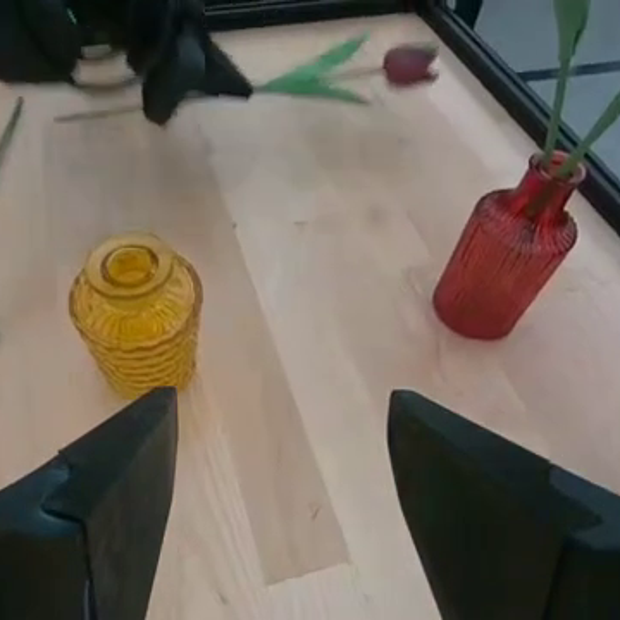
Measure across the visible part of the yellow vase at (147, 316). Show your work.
Physical size: about 6.7 cm
Edges: (71, 316), (198, 316)
Size in pixels = 198 - 71 = 127 px
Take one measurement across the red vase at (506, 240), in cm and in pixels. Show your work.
Physical size: about 5.6 cm
Edges: (472, 215), (551, 273)
Size in pixels = sqrt((551 - 472)^2 + (273 - 215)^2) = 98 px
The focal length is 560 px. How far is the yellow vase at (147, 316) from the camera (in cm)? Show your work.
Depth = focal length * physical size / size in pixels = 560 * 6.7 / 127 = 29.5 cm
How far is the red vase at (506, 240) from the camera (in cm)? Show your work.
Depth = focal length * physical size / size in pixels = 560 * 5.6 / 98 = 32.0 cm
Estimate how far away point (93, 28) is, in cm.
39.6
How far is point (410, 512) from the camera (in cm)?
9.5
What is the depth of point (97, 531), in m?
0.060
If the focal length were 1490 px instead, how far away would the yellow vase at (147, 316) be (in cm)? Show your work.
Depth = focal length * physical size / size in pixels = 1490 * 6.7 / 127 = 78.6 cm
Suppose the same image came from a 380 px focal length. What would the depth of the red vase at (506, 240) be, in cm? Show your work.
Depth = focal length * physical size / size in pixels = 380 * 5.6 / 98 = 21.7 cm
